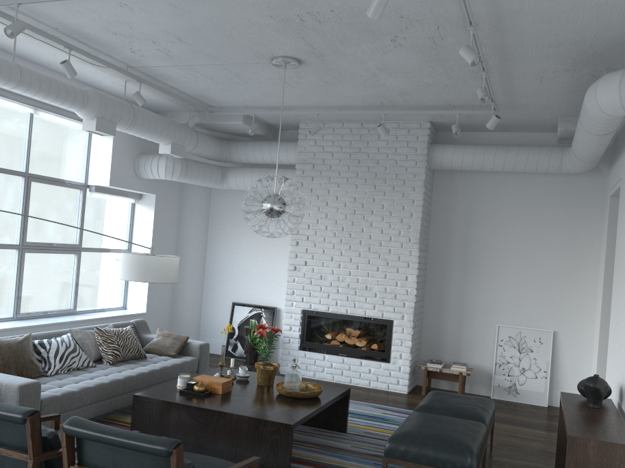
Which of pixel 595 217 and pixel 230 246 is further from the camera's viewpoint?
pixel 230 246

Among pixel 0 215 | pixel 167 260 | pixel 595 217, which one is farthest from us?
pixel 0 215

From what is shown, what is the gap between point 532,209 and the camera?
7.27 meters

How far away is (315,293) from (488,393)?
2.42 meters

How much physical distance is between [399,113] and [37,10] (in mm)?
3619

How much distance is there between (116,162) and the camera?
7.31m

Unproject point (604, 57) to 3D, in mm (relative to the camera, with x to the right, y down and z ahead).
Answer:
(2195, -1328, 4567)

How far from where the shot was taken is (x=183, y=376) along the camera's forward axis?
191 inches

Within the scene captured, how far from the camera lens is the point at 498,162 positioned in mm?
6985

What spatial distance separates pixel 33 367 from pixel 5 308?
67.3 feet

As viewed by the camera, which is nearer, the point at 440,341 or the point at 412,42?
the point at 412,42

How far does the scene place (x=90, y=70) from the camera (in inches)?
243

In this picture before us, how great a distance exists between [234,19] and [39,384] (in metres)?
2.94

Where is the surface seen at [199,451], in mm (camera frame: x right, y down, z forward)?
(-813, 1569, 4350)

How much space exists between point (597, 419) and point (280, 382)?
94.9 inches

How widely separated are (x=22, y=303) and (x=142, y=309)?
18610 millimetres

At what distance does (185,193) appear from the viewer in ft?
28.4

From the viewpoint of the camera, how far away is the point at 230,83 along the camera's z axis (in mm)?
6236

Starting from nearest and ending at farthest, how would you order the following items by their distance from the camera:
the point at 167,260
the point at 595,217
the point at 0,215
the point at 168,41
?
1. the point at 167,260
2. the point at 168,41
3. the point at 595,217
4. the point at 0,215

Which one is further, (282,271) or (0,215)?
(0,215)

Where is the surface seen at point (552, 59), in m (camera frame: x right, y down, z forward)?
(1.86, -1.35, 4.72)

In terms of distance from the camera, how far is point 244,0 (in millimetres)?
4072

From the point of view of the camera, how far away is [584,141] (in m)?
5.20
